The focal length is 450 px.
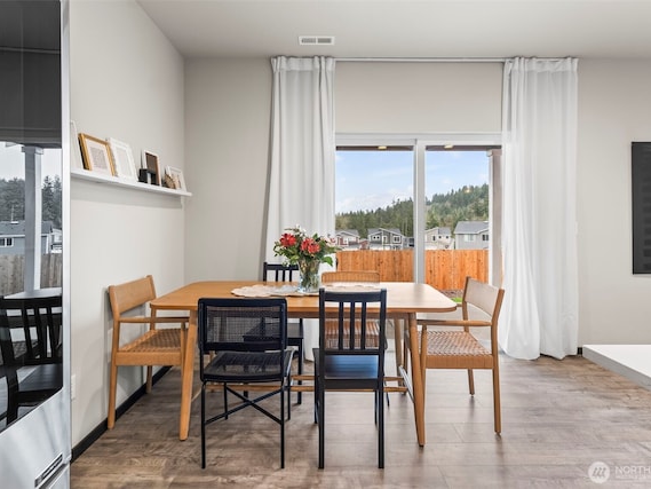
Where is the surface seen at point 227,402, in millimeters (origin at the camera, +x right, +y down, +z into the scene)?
(-635, 1019, 2887)

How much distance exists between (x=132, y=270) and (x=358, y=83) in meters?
2.64

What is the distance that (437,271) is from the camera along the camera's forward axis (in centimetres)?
444

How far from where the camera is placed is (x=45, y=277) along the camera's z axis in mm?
854

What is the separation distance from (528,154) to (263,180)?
2.50 meters

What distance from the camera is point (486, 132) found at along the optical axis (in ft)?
14.0

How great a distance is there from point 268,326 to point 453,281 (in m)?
2.73

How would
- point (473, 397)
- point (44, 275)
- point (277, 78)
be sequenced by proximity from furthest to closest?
point (277, 78)
point (473, 397)
point (44, 275)

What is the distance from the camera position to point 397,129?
4259 mm

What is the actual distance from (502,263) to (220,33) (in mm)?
3249

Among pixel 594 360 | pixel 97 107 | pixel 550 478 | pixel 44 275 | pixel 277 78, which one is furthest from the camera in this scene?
pixel 277 78

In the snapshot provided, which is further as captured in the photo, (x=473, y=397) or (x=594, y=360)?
(x=473, y=397)

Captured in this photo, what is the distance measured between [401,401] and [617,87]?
3.62m

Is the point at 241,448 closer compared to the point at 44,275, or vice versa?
the point at 44,275

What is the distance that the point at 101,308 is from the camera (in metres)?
2.65

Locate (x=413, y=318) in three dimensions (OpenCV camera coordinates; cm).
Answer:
(50, 42, 251)

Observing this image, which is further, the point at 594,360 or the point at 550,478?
the point at 550,478

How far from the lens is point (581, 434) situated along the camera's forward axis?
2.62 meters

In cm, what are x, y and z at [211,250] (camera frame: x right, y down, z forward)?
(-109, 5, 426)

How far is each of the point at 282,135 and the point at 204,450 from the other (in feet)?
9.20

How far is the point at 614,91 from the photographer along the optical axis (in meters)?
4.26

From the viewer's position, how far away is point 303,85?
13.7 feet

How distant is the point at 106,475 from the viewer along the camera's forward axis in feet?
7.24
